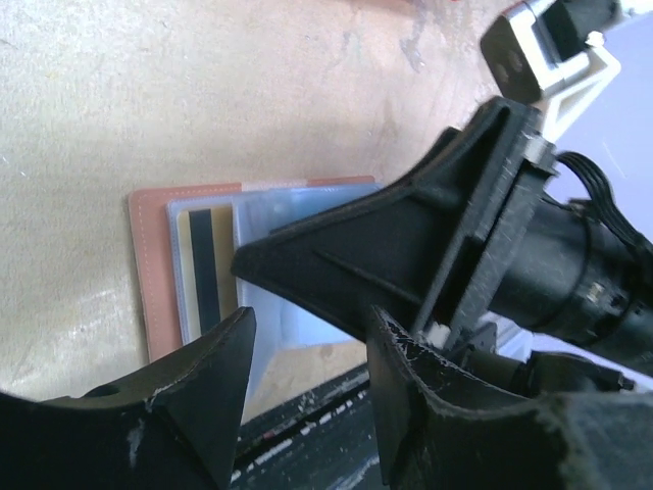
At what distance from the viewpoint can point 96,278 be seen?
0.162 metres

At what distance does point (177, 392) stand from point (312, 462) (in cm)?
24.1

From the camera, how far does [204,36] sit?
184 mm

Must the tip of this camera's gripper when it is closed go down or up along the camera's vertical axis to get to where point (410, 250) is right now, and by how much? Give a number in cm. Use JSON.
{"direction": "up", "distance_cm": 2.4}

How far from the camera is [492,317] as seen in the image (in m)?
0.499

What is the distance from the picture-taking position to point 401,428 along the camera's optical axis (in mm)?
82

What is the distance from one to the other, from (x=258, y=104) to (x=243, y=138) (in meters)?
0.021

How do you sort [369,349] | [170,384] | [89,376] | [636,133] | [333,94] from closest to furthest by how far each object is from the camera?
1. [170,384]
2. [369,349]
3. [89,376]
4. [333,94]
5. [636,133]

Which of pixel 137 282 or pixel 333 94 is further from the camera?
pixel 333 94

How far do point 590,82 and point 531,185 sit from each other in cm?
5.9

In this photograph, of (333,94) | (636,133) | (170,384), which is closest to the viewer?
(170,384)

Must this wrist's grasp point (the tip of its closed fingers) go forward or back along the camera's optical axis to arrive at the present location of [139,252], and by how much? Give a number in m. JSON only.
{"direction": "forward", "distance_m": 0.025}

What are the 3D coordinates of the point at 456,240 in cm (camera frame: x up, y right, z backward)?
(0.3, 4.4, -13.8)

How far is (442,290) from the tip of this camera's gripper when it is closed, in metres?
0.053

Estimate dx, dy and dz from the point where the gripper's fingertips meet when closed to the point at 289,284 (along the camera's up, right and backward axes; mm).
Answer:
(10, -9, -14)

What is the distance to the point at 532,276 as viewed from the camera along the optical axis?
0.160 metres

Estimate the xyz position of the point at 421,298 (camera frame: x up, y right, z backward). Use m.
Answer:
(-0.018, 0.033, -0.146)

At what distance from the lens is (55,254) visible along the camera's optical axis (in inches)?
5.92

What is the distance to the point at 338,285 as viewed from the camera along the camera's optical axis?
6.25 inches

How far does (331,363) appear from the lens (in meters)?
0.286

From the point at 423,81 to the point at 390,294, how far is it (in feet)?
0.808

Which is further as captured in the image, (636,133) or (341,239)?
(636,133)

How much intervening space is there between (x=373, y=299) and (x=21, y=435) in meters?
0.126

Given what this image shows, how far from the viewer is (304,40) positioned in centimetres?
23.1

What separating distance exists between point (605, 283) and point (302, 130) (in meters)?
0.173

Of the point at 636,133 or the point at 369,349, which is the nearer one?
the point at 369,349

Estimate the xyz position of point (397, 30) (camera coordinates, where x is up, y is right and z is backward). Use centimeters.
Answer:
(16.5, 5.0, -29.7)
